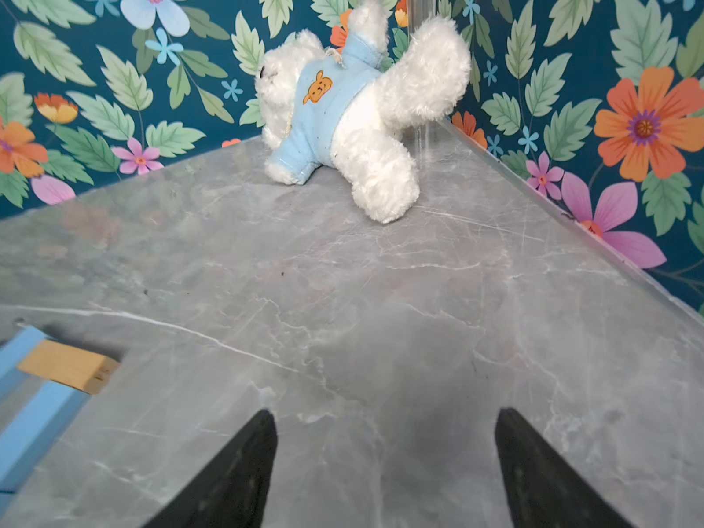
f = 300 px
1. Of the light blue block at (29, 439) and the white teddy bear at (352, 115), which sits deeper in the scene?
the white teddy bear
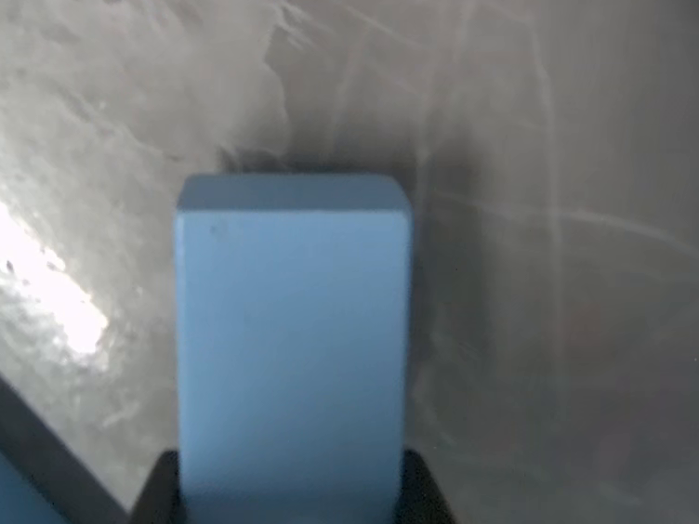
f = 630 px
2. Of the spot at (652, 277) and the spot at (372, 366), which sits deeper in the scene?
the spot at (652, 277)
